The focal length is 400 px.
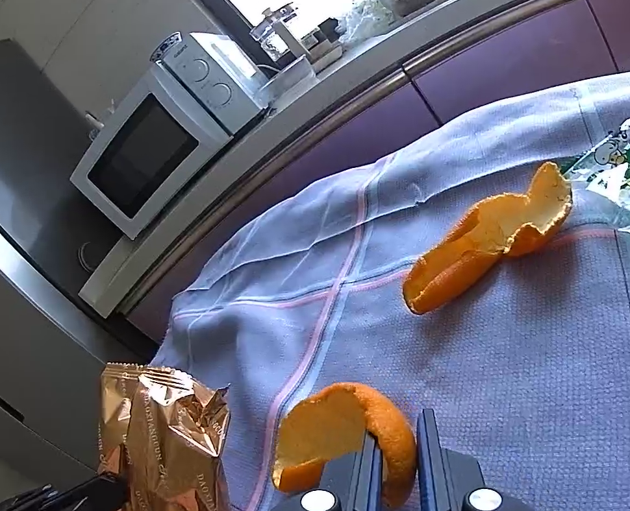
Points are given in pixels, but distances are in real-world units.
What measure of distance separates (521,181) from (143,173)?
0.85 meters

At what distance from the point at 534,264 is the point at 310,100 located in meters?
0.50

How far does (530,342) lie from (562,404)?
0.03 metres

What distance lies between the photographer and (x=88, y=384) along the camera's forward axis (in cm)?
78.2

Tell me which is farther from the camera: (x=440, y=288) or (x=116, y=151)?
(x=116, y=151)

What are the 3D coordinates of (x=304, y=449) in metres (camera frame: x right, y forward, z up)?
(-0.006, 0.131, -0.068)

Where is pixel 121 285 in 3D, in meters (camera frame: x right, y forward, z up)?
(-0.405, 0.759, -0.045)

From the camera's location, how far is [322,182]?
0.40 metres

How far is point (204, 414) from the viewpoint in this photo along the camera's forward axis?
0.18 meters

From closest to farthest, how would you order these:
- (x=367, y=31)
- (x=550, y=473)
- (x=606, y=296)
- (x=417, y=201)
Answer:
(x=550, y=473)
(x=606, y=296)
(x=417, y=201)
(x=367, y=31)

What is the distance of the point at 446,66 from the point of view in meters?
0.54

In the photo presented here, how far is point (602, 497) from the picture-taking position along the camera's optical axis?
72 millimetres

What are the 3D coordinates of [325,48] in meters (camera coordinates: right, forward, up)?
(0.002, 0.974, 0.561)

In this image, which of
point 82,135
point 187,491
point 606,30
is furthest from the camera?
point 82,135

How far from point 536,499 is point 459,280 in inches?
3.96

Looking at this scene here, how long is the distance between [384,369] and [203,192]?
0.56 metres

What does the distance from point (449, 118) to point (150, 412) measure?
57.8 centimetres

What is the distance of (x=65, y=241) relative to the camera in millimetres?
829

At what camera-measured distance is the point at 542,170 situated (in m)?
0.16

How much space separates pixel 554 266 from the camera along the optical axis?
0.14 metres

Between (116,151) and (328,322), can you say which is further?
(116,151)

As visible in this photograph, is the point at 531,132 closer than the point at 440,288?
No

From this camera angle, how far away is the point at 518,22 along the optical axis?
489 mm
